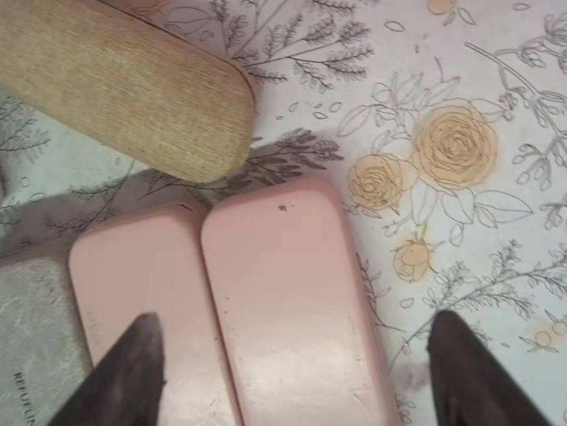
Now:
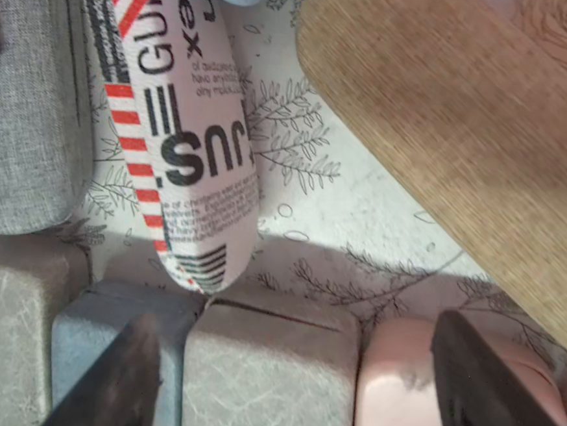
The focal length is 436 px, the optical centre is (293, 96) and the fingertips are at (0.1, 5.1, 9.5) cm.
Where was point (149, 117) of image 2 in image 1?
out of view
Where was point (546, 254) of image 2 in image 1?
[128, 118]
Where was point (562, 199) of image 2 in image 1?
[119, 80]
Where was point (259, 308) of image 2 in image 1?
[10, 254]
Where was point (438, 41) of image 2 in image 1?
[25, 16]
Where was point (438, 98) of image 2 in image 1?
[39, 50]
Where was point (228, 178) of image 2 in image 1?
out of view
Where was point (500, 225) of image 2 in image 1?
[99, 112]
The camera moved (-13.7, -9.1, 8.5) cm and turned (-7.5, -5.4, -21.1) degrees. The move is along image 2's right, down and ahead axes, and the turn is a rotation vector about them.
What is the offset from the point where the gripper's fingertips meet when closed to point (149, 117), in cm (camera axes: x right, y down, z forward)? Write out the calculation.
Match in image 1: out of view, so can't triangulate
Depth ≈ 14.8 cm
Right of the camera = (x - centre x) * depth / focal length = (149 - 293) * 14.8 / 436 = -4.9 cm
Down from the camera = (y - centre y) * depth / focal length = (117 - 96) * 14.8 / 436 = 0.7 cm
From the fingertips = (right, down, depth) - fingertips = (-4.9, 0.7, 14.8) - (0.1, 5.1, 9.5) = (-5.0, -4.4, 5.3) cm
Would closing now pinch that exact spot? no
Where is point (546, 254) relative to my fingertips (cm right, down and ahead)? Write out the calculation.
Match in image 1: (128, 118)
Lens distortion: small
Without the rotation = (128, 118) rotated by (7.5, 5.4, 21.1) degrees = (185, 10)
Shift in x = 185 - 546 = -361 px
Pixels from centre = 185 - 293 = -108 px
Depth = (focal length * move right - pixels from centre * move ahead) / shift = (436 * (-13.7) - (-108) * 8.5) / (-361) = (-5973.2 - (-918)) / (-361) = -5055.2 / (-361) = 14.0 cm
Right of the camera ≈ 8.1 cm
Down from the camera ≈ 4.8 cm
From the fingertips = (right, down, depth) - fingertips = (8.1, 4.8, 14.0) - (0.1, 5.1, 9.5) = (8.0, -0.3, 4.5) cm
Would closing now pinch that exact spot? no
